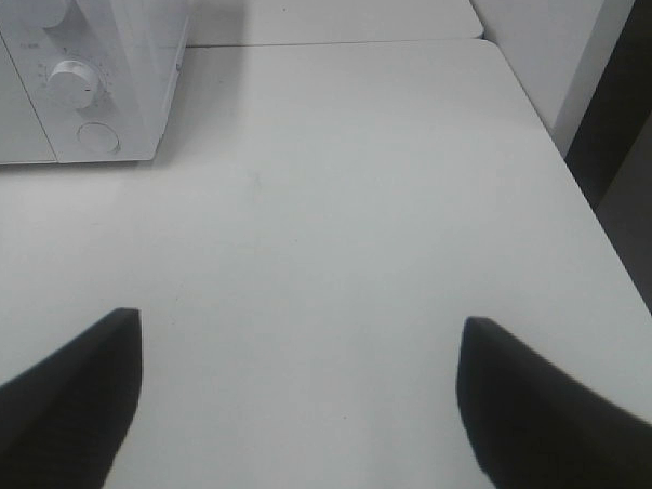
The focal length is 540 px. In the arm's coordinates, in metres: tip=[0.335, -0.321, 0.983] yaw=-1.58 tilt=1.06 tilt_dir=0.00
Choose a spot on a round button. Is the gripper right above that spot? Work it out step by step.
Round button: at (95, 136)
Where the gripper would land: below the picture
Gap right in the picture ≈ -0.189 m
Gap up in the picture ≈ 0.320 m
Picture right, in the arm's axes = (cos(yaw), sin(yaw)) = (cos(-1.58), sin(-1.58)) = (-0.009, -1.000)
Picture up, in the arm's axes = (-sin(yaw), cos(yaw)) = (1.000, -0.009)
Move = gap right × picture right + gap up × picture up = -0.189 × (-0.009, -1.000) + 0.320 × (1.000, -0.009) = (0.322, 0.186) m
New position = tip + move = (0.335, -0.321) + (0.322, 0.186) = (0.657, -0.135) m
Length of the move = √(0.322² + 0.186²) = 0.372 m
Lined up (within 0.02 m)? 0.372 ≥ 0.02, so no
